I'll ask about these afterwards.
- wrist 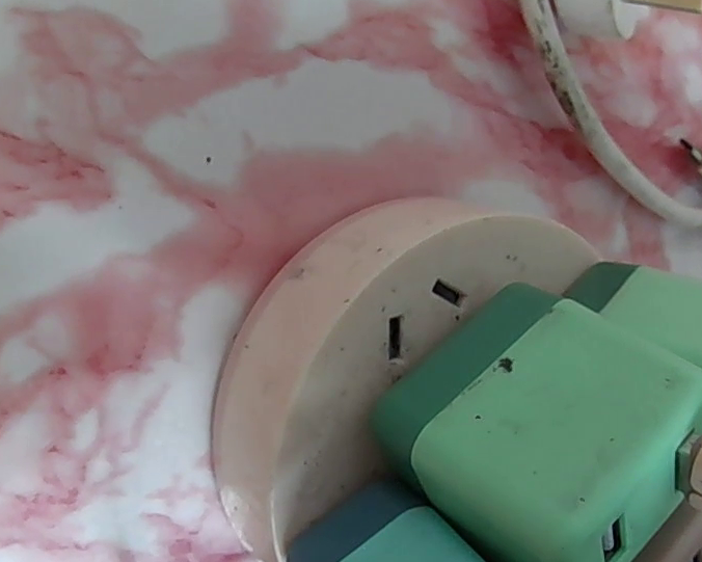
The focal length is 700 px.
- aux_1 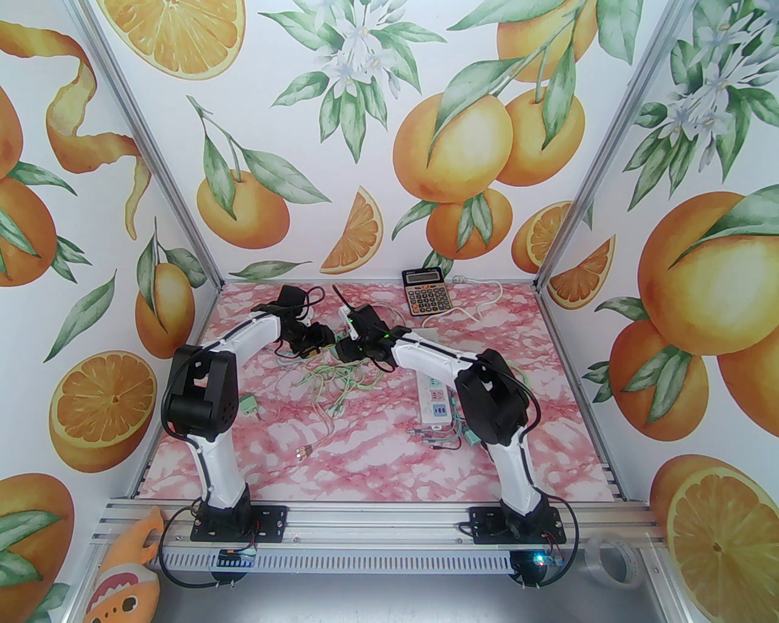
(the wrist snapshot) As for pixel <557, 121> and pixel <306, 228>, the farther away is pixel <557, 121>.
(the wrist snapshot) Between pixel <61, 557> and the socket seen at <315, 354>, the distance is 6.9 centimeters.
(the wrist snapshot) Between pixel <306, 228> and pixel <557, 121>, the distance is 7.7 centimeters.
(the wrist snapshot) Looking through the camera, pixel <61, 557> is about 12.7 centimeters away.
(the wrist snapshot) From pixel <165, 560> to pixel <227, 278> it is 6.3 centimeters.
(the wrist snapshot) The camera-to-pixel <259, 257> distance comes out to 13.9 centimeters.
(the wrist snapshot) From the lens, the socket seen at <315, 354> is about 11.9 centimeters away.
